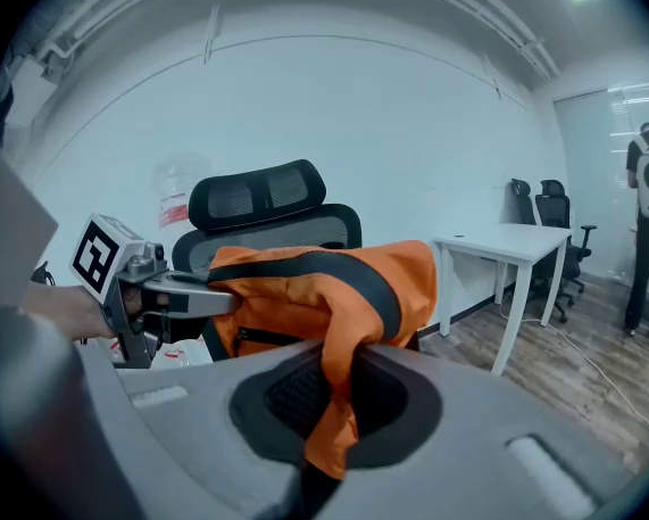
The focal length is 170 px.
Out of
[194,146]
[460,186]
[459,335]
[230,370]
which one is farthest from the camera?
[459,335]

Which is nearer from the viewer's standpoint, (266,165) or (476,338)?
(266,165)

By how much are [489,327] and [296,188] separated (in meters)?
1.77

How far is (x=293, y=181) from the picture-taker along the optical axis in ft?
1.51

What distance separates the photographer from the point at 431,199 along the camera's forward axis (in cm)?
93.7

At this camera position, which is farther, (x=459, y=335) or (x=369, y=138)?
(x=459, y=335)

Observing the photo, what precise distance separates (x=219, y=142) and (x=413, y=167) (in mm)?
1083

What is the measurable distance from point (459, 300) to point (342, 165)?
54.19 inches

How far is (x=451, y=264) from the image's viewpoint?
1000mm

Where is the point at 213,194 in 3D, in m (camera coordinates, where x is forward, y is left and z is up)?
(0.414, 0.307, 0.177)

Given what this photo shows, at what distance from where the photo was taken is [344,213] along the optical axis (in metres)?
0.50

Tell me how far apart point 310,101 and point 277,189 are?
68.5cm

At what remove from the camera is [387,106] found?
0.77 m

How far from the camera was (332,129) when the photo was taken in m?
0.77

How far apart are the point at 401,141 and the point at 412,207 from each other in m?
0.41

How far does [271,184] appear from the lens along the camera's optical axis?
47.0 centimetres

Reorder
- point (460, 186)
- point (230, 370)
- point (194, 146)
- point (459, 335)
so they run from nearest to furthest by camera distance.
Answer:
point (230, 370), point (194, 146), point (460, 186), point (459, 335)

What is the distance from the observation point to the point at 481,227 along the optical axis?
3.440 feet

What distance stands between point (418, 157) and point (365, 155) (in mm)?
364

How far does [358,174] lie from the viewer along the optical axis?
84.4 centimetres

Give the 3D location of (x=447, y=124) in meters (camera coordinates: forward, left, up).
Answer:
(0.834, -0.847, 0.953)

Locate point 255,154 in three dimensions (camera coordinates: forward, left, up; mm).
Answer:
(747, 352, 519)

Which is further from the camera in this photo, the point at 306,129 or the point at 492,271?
the point at 492,271
